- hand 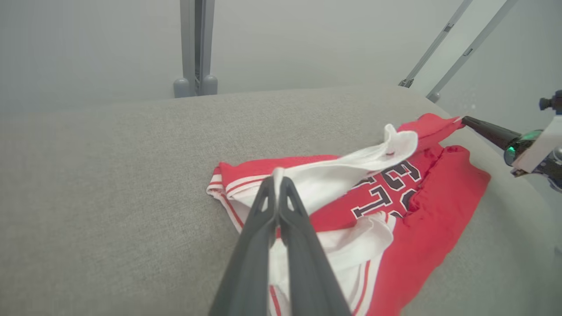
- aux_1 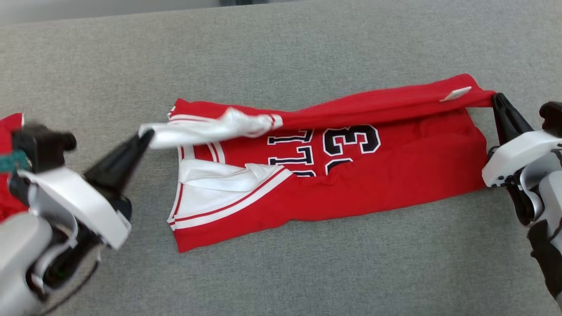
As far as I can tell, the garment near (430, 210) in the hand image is 263 mm from the camera.
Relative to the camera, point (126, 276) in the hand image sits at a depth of 149 mm.
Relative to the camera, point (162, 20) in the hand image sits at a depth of 423 mm.
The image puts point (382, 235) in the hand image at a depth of 202 mm.
